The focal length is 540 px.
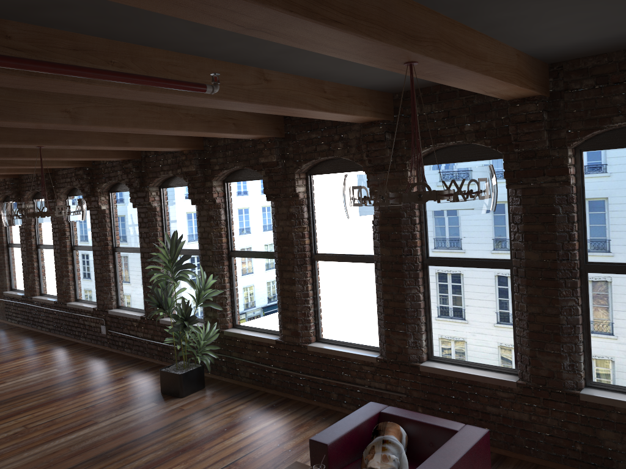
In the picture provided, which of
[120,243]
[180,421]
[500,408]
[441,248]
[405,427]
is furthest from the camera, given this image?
[120,243]

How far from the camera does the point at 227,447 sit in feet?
17.6

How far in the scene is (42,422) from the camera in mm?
6251

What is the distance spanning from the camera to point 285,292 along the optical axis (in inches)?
256

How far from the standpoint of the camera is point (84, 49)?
2.90 meters

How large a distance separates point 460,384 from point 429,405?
435mm

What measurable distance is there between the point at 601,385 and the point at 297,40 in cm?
394

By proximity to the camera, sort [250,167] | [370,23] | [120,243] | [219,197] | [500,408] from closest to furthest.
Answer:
[370,23] → [500,408] → [250,167] → [219,197] → [120,243]

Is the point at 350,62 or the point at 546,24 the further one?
the point at 350,62

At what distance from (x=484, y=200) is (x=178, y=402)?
531 cm

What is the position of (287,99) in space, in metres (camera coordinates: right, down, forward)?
(-0.19, -0.84, 4.14)

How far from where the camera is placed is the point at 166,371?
22.5ft

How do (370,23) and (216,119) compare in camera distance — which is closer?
(370,23)

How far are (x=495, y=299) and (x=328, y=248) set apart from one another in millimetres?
2001

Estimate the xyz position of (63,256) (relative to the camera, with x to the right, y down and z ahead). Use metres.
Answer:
(-4.65, 0.87, 10.11)

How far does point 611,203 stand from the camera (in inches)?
173

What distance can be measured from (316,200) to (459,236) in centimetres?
180

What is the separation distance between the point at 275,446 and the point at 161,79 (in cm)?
404

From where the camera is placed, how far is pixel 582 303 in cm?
453

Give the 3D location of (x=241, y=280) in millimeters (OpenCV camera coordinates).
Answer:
(-951, 950, 7228)

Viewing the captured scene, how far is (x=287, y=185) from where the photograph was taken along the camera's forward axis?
6306 mm

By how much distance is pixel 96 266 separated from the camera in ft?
30.5

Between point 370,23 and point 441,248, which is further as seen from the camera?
point 441,248
